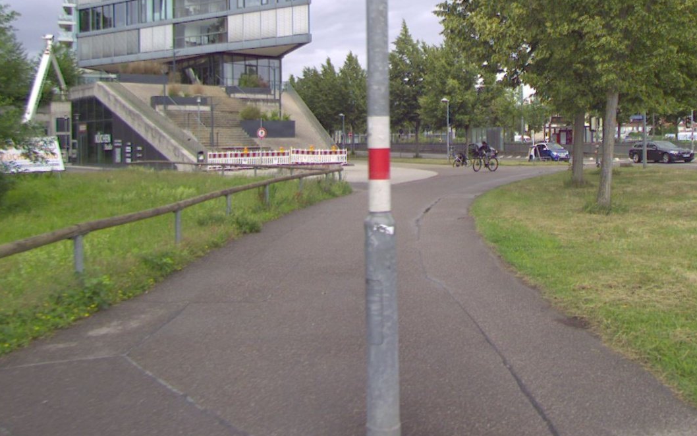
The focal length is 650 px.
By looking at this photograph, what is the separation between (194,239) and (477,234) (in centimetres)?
447

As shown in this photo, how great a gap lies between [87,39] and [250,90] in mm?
25725

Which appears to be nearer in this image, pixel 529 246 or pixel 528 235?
pixel 529 246

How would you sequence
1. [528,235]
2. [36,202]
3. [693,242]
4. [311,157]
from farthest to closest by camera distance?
[311,157], [36,202], [528,235], [693,242]

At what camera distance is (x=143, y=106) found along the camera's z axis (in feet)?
156

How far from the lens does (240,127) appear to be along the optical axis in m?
45.7

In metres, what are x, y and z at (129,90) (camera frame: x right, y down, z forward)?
(-16.87, -9.46, 50.78)

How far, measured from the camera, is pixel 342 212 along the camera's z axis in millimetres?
14123

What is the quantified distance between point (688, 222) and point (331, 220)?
254 inches

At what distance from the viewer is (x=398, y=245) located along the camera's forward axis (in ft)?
31.2

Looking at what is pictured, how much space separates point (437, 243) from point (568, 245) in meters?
1.91

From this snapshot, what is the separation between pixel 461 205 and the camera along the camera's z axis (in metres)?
15.5

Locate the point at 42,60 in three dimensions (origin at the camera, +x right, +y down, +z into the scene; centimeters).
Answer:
(-3277, -1630, 7073)

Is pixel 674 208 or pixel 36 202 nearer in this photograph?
pixel 674 208

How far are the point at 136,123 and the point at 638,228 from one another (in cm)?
3983

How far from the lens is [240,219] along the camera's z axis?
11.2 metres

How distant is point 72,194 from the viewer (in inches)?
771

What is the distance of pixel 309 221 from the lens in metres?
12.6

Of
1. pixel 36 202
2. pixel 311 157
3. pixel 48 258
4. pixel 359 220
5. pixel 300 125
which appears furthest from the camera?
pixel 300 125

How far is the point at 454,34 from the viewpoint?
787 inches

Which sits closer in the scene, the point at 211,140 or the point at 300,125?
the point at 211,140

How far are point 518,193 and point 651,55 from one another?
665cm

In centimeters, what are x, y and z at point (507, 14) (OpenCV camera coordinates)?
(364, -446, 1442)
